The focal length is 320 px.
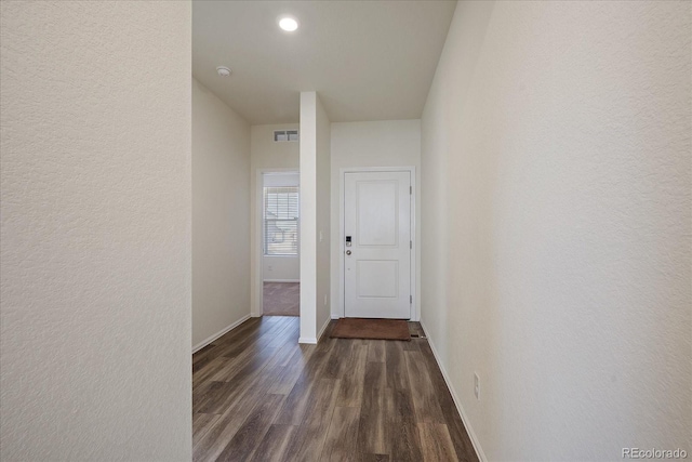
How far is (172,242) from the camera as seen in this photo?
893mm

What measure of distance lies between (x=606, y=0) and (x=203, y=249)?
334 cm

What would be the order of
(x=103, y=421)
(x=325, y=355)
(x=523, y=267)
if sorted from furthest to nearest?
(x=325, y=355) → (x=523, y=267) → (x=103, y=421)

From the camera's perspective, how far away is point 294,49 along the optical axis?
2.59 meters

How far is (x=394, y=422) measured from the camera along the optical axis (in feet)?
6.26

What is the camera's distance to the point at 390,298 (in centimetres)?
430

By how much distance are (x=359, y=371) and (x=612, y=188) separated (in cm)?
237

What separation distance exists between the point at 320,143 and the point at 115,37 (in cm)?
295

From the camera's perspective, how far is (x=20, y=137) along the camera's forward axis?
513 mm

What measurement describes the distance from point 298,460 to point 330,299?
105 inches

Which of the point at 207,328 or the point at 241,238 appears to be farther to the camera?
the point at 241,238

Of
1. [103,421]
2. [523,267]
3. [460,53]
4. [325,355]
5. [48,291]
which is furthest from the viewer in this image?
[325,355]

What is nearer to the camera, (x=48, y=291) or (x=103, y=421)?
(x=48, y=291)

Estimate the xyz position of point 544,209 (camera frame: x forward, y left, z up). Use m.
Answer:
(0.96, -0.60, 0.07)

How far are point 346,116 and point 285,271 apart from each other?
488 cm

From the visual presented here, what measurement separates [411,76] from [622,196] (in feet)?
9.05

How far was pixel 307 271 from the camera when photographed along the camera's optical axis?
3.35 m

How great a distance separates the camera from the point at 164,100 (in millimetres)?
856

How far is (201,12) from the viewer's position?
2.16 m

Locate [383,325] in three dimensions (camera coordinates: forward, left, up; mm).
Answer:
(3988, -469, -1182)

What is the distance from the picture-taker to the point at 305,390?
2322mm

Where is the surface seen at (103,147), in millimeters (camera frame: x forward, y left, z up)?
(666, 509, 175)

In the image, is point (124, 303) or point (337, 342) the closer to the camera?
point (124, 303)
